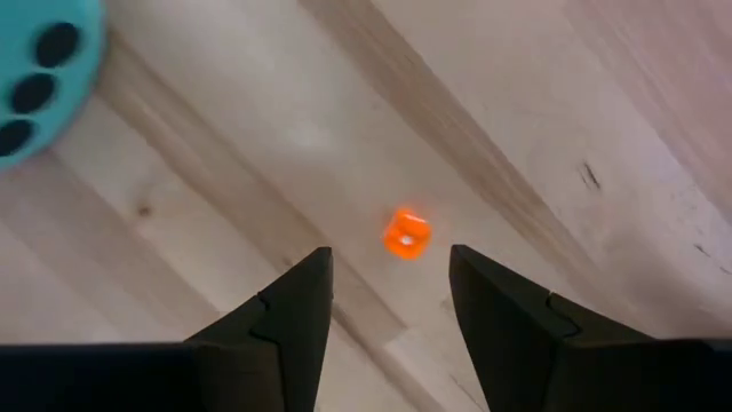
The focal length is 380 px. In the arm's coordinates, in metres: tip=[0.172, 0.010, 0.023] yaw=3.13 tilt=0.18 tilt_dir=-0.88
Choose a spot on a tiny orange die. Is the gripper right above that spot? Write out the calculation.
Tiny orange die: at (405, 234)
Going straight down, the gripper lands at: (403, 231)
Gap right in the picture ≈ 0.001 m
Gap up in the picture ≈ -0.001 m
Picture right, in the arm's axes = (cos(yaw), sin(yaw)) = (cos(3.13), sin(3.13)) = (-1.000, 0.012)
Picture up, in the arm's axes = (-sin(yaw), cos(yaw)) = (-0.012, -1.000)
Move = gap right × picture right + gap up × picture up = 0.001 × (-1.000, 0.012) + (-0.001) × (-0.012, -1.000) = (-0.001, 0.001) m
Target = tip + move = (0.172, 0.010) + (-0.001, 0.001) = (0.171, 0.011) m
Distance to move = √((-0.001)² + 0.001²) = 0.001 m
Lined up (within 0.02 m)? 0.001 < 0.02, so yes
